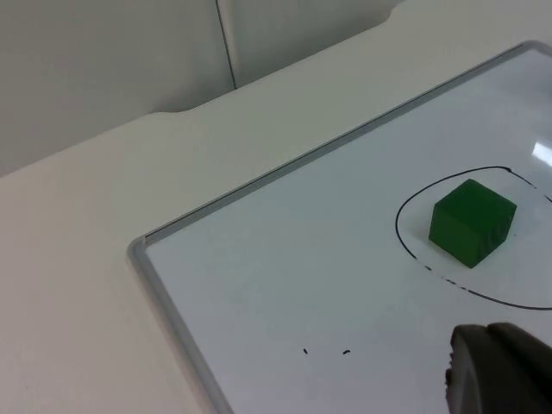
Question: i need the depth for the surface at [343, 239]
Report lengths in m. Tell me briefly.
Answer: Somewhere near 0.522 meters.

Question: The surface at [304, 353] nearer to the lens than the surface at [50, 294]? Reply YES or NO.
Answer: YES

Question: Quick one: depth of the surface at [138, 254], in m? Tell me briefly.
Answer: Maybe 0.543 meters.

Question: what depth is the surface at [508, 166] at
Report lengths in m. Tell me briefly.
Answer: 0.560 meters, roughly.

